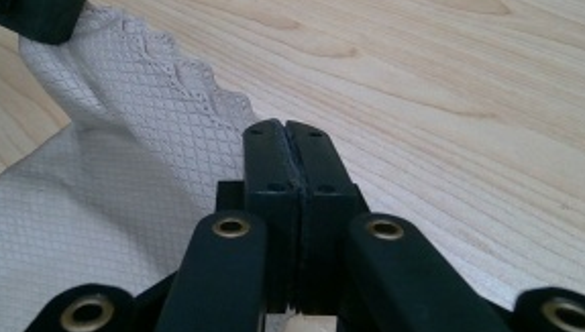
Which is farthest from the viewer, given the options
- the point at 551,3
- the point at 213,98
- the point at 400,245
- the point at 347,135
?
the point at 551,3

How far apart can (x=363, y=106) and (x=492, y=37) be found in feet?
0.238

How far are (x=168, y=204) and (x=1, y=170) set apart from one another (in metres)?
0.084

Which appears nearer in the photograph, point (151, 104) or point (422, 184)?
point (151, 104)

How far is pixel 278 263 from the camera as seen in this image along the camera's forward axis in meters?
0.082

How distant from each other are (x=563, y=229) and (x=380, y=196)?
6.2 cm

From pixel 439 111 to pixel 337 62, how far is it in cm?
5.0

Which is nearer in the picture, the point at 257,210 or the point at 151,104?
the point at 257,210

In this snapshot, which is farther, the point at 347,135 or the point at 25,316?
the point at 347,135

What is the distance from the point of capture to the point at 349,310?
7.8cm

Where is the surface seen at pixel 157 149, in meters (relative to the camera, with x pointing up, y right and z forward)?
(0.005, -0.038, 0.123)

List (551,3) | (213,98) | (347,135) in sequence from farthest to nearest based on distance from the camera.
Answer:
(551,3) → (347,135) → (213,98)

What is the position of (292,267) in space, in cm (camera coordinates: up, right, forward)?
(-1.9, 0.0, 8.4)

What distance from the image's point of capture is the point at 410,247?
0.071m

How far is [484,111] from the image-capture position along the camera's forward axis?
0.628 feet

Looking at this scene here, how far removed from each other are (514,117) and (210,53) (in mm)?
137

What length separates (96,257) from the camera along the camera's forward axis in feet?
0.535

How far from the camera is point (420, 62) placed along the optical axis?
0.677 feet

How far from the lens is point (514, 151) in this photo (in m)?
0.181

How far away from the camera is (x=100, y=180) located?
17.5 centimetres

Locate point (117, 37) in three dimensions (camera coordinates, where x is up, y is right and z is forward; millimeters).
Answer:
(40, -55, 132)

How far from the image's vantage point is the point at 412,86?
0.654ft

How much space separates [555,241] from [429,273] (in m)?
0.121
